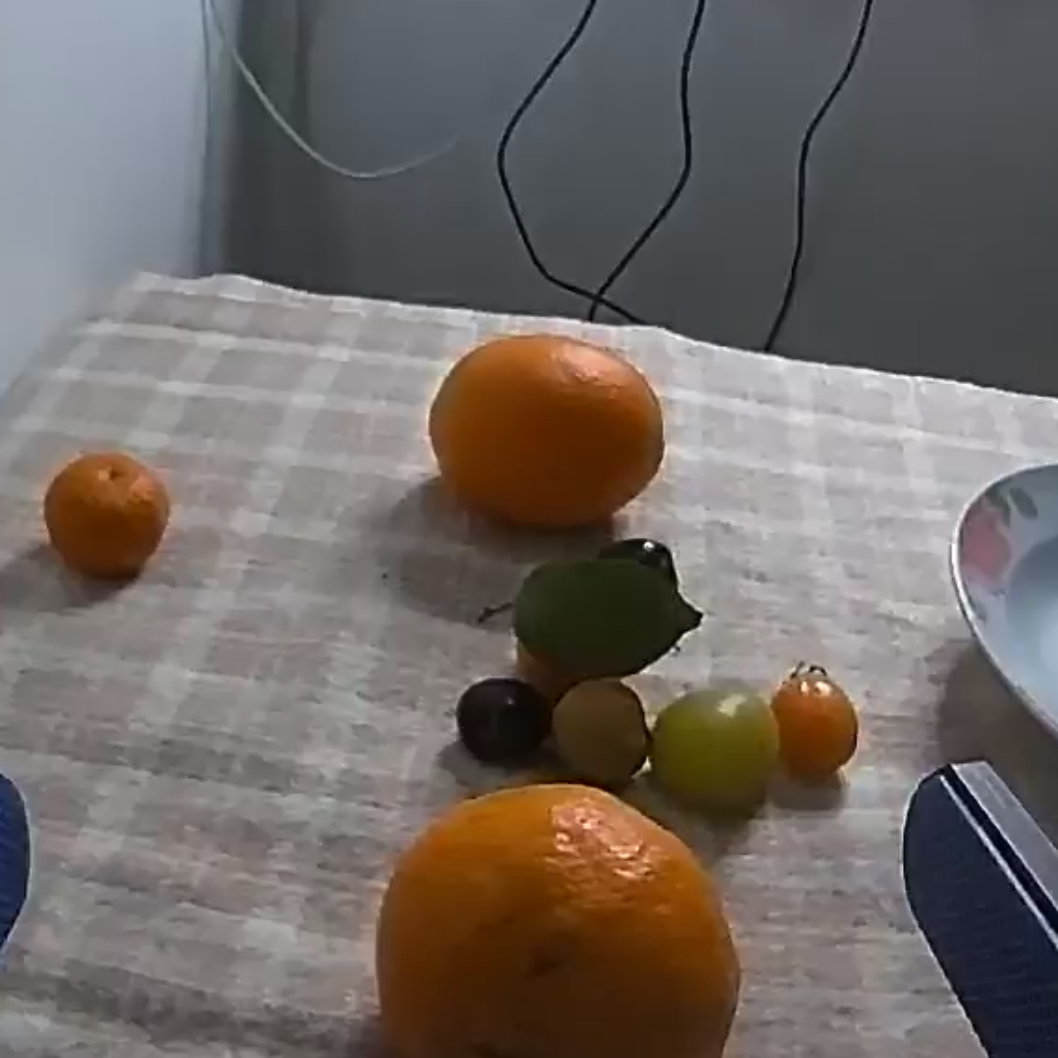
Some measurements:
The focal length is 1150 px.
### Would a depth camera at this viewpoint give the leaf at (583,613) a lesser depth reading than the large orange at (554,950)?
no

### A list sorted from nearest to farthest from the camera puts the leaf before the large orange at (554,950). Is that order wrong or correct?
wrong

